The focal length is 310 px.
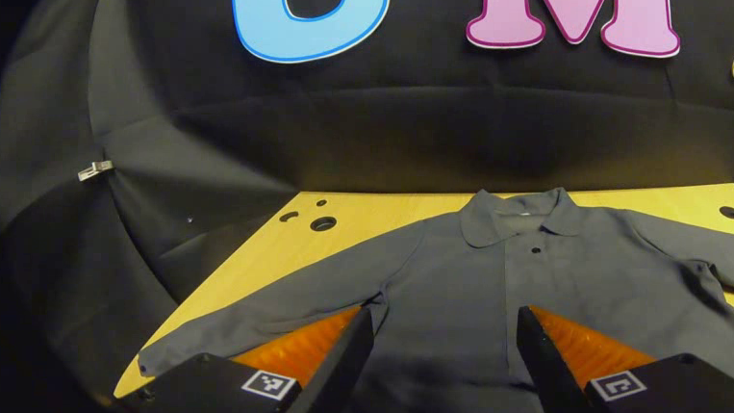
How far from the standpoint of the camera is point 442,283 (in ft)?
1.226

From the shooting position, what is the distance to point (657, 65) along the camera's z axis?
257 millimetres

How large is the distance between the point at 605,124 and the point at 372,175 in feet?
1.483

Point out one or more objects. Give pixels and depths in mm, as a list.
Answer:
- pale yellow wooden bench [294,255]: 535 mm
- dark grey collared long-sleeve shirt [524,283]: 335 mm

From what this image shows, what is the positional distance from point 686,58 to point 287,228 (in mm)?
818

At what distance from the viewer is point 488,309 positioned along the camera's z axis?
30.9 centimetres

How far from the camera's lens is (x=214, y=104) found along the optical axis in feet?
1.898

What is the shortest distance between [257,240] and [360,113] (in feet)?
1.151

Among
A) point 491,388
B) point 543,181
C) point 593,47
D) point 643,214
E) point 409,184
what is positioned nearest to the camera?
point 491,388

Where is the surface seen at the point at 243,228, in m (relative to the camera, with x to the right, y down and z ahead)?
(-0.326, 0.071, 0.765)

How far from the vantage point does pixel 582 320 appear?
0.820 ft

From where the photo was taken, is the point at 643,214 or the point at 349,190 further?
the point at 349,190

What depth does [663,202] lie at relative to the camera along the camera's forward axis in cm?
36.4

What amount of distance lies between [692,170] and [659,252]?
0.274 meters

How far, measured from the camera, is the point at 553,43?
12.55 inches

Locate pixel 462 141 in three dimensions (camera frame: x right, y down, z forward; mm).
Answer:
(161, -127, 495)

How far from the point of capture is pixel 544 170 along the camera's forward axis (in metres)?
0.481

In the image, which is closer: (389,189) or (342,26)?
(342,26)
